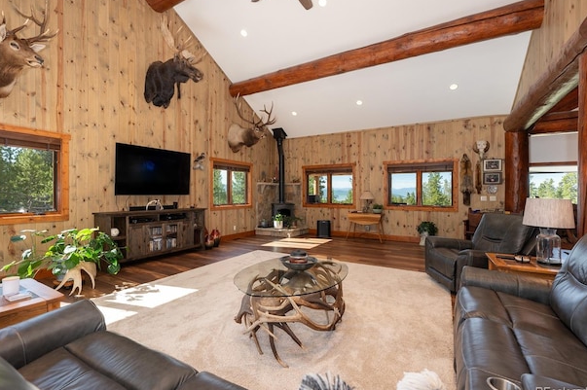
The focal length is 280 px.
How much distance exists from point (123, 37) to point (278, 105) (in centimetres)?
371

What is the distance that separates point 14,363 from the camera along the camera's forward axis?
124cm

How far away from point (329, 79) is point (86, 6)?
14.8ft

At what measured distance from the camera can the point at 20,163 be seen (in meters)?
3.81

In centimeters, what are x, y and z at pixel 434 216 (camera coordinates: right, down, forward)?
(339, 51, 687)

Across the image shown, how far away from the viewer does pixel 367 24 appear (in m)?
4.89

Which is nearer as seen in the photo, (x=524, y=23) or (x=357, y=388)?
(x=357, y=388)

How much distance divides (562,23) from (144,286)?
5771 mm

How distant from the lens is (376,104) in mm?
6657

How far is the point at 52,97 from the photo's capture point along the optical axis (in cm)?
397

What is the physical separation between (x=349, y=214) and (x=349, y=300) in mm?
4181

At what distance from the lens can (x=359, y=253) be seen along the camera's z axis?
562 cm

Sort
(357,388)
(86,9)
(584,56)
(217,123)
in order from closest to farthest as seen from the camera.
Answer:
(357,388)
(584,56)
(86,9)
(217,123)

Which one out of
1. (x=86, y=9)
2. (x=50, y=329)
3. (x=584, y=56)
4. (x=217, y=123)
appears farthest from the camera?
(x=217, y=123)

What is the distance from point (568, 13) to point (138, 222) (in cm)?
619

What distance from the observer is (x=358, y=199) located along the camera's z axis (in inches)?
303

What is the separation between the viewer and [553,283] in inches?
78.7

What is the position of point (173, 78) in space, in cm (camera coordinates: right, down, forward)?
(-227, -221, 528)

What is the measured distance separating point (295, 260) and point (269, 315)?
799 mm

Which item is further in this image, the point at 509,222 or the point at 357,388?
the point at 509,222

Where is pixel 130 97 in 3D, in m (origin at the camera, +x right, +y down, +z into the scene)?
(-2.91, -1.74, 4.97)

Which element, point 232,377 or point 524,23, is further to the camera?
point 524,23

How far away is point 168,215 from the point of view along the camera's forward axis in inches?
208
